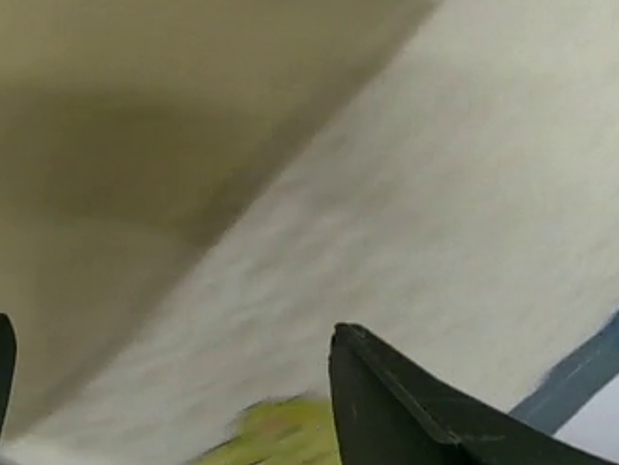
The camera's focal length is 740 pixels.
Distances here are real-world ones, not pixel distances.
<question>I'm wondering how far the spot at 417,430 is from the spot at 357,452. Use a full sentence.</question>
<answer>distance from the spot at 357,452 to the spot at 417,430 is roughly 3.6 centimetres</answer>
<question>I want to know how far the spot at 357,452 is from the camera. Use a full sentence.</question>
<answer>By my estimate, the spot at 357,452 is 12.6 centimetres from the camera.</answer>
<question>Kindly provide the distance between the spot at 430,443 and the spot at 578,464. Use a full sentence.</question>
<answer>The spot at 578,464 lies at a distance from the spot at 430,443 of about 1.5 centimetres.</answer>
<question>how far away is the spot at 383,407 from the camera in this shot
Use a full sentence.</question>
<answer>From the lens, the spot at 383,407 is about 10.8 centimetres away.</answer>
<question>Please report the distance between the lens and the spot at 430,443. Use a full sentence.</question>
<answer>Along the camera's viewing axis, the spot at 430,443 is 8.7 centimetres out.</answer>
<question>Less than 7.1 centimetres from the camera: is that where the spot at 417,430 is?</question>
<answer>no</answer>
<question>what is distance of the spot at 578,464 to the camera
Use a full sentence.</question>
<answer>The distance from the camera to the spot at 578,464 is 8.3 centimetres.</answer>
